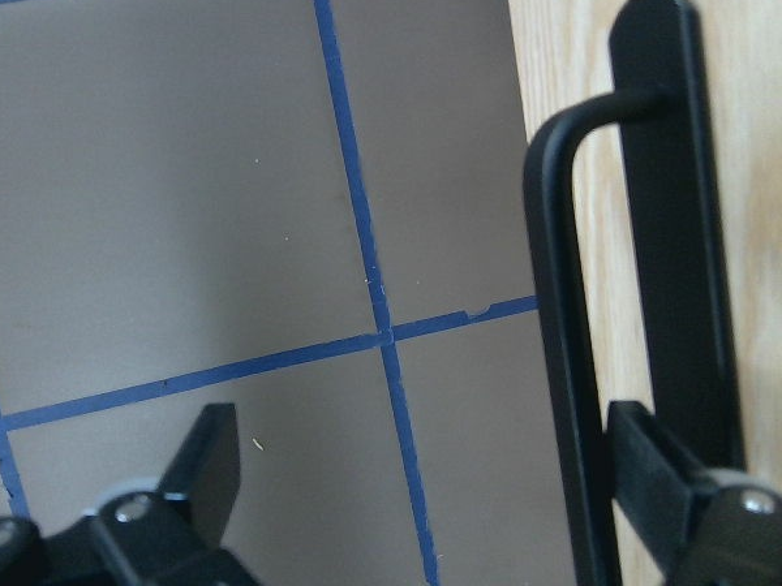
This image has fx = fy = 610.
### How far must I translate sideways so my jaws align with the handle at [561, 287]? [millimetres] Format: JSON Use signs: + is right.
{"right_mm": 30}

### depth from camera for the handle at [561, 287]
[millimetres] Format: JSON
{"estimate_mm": 136}

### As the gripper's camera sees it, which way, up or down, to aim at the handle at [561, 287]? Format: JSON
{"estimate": "up"}

